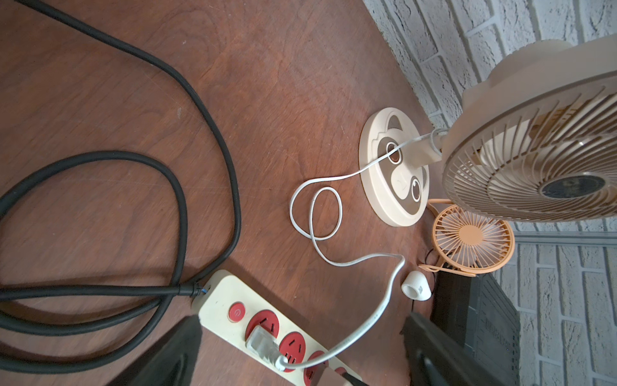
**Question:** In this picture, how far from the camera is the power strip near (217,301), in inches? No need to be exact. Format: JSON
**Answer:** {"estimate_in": 8}

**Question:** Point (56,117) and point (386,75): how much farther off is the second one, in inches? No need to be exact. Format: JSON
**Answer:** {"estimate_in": 11}

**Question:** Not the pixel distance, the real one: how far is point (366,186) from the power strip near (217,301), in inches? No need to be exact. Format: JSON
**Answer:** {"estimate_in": 10}

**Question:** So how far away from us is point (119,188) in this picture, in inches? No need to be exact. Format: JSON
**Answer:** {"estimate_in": 7}

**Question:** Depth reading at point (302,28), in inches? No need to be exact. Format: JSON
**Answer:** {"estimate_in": 12}

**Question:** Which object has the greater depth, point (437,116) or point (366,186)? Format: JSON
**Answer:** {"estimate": "point (437,116)"}

